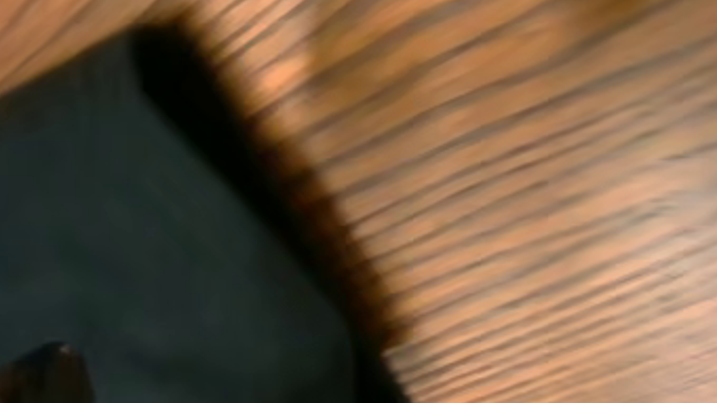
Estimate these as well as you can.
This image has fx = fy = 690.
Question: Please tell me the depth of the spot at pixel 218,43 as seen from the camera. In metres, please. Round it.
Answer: That's 0.15 m.

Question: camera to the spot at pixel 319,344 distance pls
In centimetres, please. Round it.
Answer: Looks like 19 cm.

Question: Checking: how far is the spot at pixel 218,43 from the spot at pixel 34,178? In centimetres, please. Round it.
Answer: ~7 cm

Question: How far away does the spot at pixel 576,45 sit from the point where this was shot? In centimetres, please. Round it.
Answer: I'd say 13 cm.

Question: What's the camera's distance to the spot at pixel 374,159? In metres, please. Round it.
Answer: It's roughly 0.16 m from the lens.

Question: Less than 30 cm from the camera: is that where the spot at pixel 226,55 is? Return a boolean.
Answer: True

